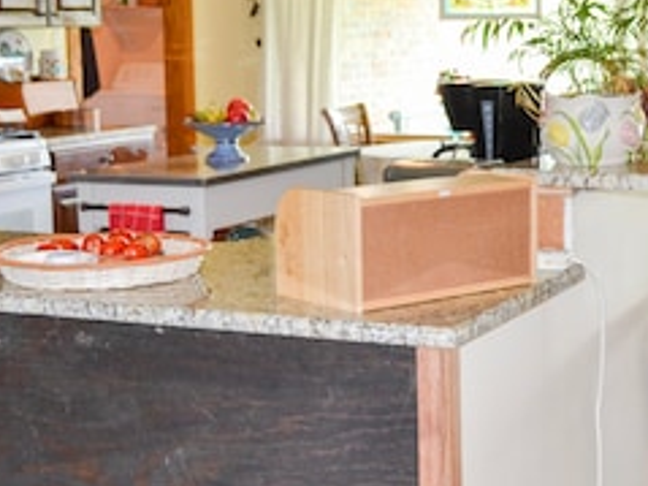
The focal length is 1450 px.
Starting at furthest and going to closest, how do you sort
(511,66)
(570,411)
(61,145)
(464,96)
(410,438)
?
(511,66) → (61,145) → (464,96) → (570,411) → (410,438)

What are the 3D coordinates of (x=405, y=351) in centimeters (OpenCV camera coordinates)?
(12, 16, 208)

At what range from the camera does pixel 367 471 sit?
2140mm

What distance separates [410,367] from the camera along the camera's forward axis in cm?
208

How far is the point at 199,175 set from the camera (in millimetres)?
4977

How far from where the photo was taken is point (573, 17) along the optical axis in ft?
9.33

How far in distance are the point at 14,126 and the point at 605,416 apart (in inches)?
160

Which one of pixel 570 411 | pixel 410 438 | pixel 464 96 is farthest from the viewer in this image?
pixel 464 96

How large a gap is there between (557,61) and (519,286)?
644 mm

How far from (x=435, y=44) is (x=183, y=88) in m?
1.34

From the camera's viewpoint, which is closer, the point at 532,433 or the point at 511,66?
the point at 532,433

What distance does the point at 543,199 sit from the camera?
2552mm

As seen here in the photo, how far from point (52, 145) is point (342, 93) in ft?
6.40

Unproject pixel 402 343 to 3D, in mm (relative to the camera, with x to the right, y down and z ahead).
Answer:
(111, 141, 2041)

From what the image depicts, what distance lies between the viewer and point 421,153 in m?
6.21

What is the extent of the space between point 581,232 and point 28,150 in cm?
344

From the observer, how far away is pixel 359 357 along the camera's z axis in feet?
6.94

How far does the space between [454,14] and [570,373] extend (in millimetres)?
4744

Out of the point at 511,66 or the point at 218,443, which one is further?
the point at 511,66

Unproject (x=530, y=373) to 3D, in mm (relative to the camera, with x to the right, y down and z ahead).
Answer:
(341, 215, 2388)

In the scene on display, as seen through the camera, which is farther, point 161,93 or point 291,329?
point 161,93

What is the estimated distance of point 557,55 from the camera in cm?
278

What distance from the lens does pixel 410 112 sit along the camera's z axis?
761cm
